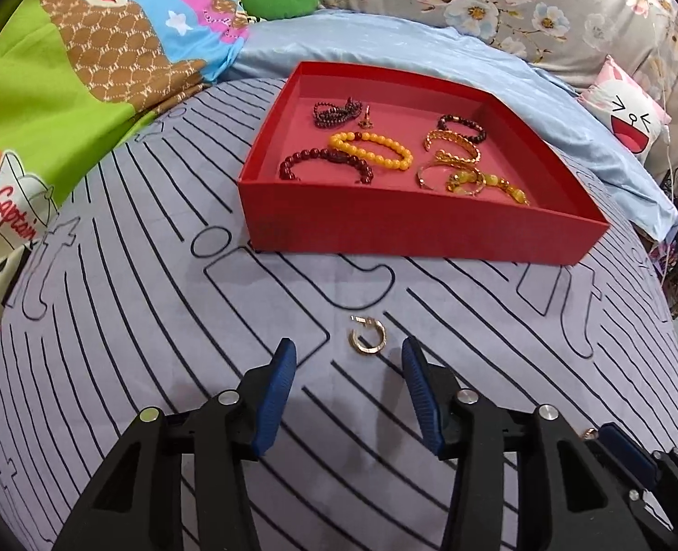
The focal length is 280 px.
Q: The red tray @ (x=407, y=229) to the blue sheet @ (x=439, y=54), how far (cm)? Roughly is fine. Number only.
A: 57
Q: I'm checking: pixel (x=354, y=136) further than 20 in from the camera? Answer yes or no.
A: No
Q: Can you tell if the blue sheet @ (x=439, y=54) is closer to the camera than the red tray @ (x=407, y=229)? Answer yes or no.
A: No
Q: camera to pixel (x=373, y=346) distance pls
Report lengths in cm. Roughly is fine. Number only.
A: 13
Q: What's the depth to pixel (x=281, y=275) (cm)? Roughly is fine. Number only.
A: 15
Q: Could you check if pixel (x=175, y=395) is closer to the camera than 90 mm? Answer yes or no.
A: No
